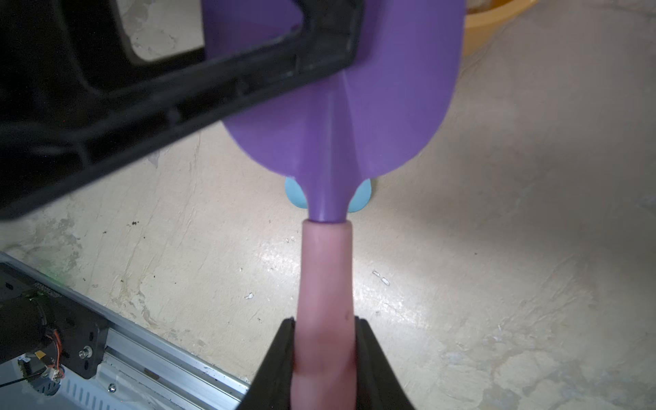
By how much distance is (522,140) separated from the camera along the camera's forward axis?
0.170 m

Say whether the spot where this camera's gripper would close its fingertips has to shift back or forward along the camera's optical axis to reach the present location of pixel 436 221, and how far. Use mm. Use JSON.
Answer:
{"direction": "forward", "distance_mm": 91}

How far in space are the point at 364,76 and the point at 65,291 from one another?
429 millimetres

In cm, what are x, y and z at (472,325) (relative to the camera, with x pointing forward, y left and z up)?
(18.4, -11.9, -9.2)

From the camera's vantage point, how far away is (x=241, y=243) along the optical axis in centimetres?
22.9

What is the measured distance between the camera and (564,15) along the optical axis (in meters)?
0.161

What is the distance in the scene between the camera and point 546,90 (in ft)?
0.542

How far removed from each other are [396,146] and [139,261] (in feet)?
1.009

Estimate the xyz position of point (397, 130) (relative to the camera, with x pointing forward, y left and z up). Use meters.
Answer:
(0.077, -0.024, 0.022)

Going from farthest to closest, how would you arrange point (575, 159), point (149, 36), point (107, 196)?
point (107, 196) > point (149, 36) > point (575, 159)

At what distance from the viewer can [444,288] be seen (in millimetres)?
187

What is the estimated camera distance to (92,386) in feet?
0.934

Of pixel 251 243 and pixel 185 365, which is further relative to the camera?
pixel 185 365

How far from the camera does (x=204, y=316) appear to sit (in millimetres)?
244

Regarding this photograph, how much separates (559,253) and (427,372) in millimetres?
133

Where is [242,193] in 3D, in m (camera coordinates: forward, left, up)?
(0.226, 0.080, 0.008)

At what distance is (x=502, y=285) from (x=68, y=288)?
0.476m

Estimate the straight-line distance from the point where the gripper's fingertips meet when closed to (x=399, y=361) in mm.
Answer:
145

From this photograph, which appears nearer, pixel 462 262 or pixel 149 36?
pixel 462 262

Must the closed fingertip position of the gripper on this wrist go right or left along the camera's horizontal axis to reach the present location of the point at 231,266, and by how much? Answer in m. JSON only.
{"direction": "left", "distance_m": 0.094}

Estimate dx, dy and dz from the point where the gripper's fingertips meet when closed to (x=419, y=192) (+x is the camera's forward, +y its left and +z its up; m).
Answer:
(0.093, -0.078, 0.058)

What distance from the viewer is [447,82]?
0.071m

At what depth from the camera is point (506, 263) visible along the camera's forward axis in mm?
176

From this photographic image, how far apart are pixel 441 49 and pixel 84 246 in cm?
39.9

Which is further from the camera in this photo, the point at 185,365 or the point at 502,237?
the point at 185,365

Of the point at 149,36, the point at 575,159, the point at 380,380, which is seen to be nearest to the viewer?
the point at 380,380

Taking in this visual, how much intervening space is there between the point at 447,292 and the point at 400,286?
3.6 cm
